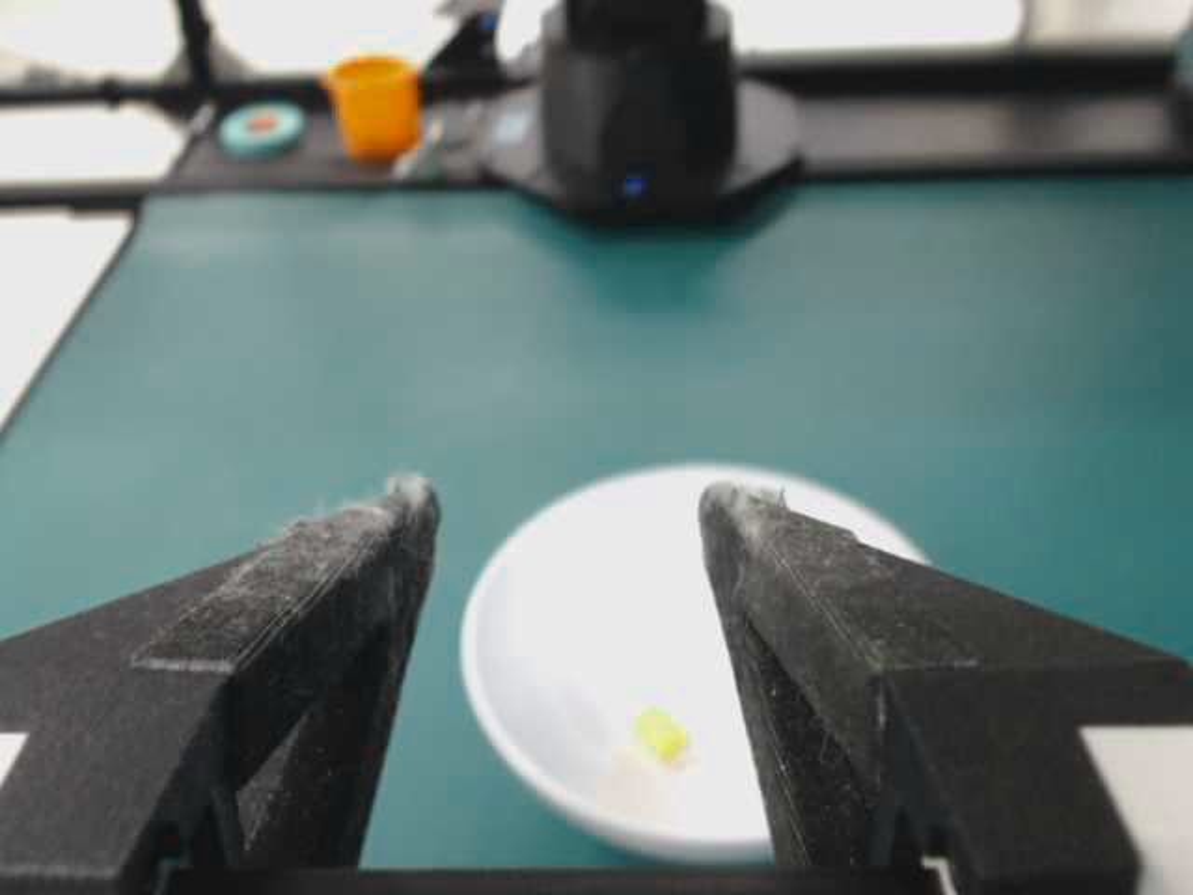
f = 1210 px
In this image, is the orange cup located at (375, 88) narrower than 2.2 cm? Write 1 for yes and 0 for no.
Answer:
0
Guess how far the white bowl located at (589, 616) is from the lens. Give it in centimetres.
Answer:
43 cm
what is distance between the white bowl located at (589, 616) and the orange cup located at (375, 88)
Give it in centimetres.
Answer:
46 cm
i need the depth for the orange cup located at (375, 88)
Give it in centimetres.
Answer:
76 cm
